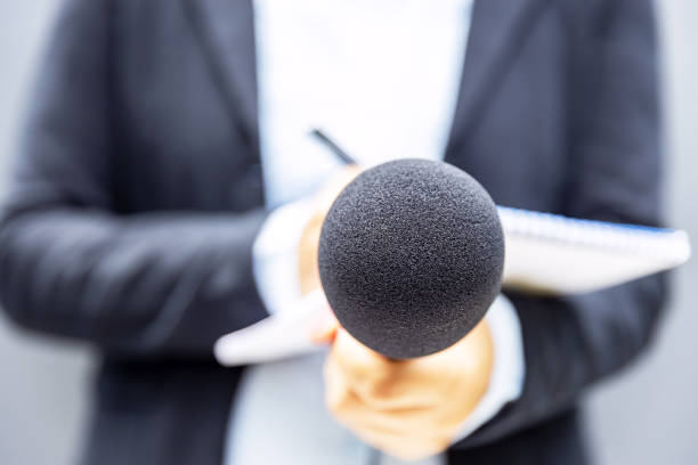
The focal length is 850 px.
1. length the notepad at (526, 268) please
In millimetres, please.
270
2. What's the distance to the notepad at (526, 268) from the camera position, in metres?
0.516
